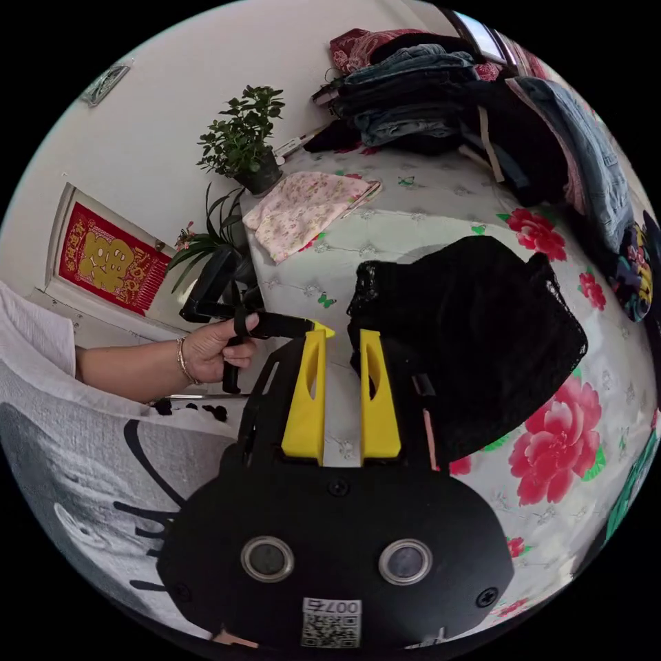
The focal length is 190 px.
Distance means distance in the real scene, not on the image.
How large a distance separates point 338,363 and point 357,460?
0.144m

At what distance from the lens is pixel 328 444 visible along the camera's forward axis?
0.841 feet

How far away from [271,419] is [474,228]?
415 millimetres

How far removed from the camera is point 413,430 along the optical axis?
6.2cm

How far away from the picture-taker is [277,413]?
2.80 inches

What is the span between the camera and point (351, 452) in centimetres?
24.0

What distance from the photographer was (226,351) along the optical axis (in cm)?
21.4

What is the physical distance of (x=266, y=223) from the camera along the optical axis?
0.492 m

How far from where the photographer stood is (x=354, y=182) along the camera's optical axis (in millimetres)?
393

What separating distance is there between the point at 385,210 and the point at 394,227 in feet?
0.205

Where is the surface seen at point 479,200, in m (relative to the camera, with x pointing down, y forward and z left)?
(-0.286, 0.268, -0.317)

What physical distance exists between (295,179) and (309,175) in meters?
0.057

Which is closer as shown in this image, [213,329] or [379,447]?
[379,447]

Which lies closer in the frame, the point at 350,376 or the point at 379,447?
the point at 379,447

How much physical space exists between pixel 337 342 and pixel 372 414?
234 mm

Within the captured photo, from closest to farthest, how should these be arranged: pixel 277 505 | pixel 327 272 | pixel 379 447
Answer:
pixel 277 505
pixel 379 447
pixel 327 272

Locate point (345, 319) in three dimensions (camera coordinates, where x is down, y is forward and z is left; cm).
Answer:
(-2.9, 30.9, -2.8)

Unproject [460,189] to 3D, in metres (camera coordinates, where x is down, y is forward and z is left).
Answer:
(-0.332, 0.294, -0.295)

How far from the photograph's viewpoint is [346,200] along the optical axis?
38.8 centimetres

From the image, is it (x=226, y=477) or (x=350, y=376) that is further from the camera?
(x=350, y=376)

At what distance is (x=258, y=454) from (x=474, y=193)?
0.537 m

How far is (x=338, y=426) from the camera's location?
0.260 m

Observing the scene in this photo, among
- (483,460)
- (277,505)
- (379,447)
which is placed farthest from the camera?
(483,460)
